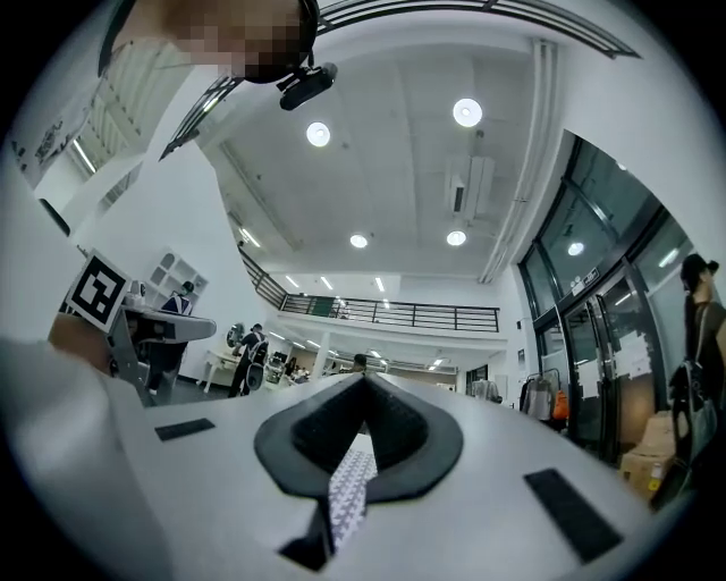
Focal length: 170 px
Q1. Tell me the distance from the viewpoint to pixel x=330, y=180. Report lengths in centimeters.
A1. 435.5 cm

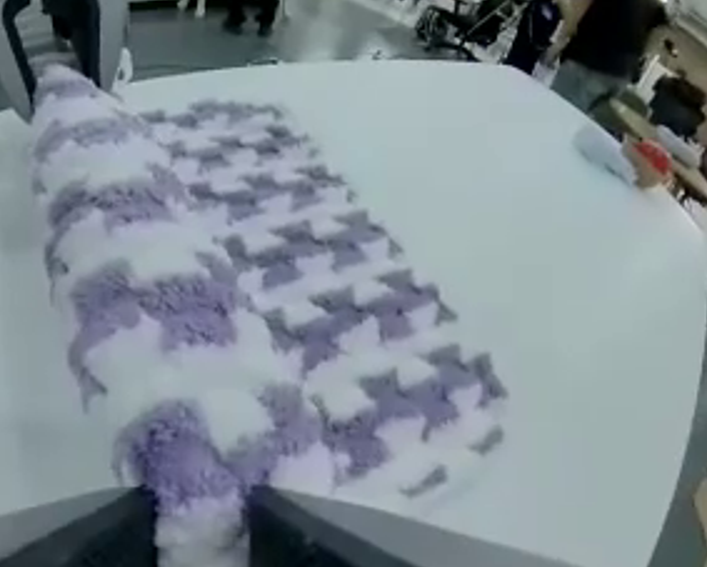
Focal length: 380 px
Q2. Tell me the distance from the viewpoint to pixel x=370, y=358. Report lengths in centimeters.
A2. 21.0 cm

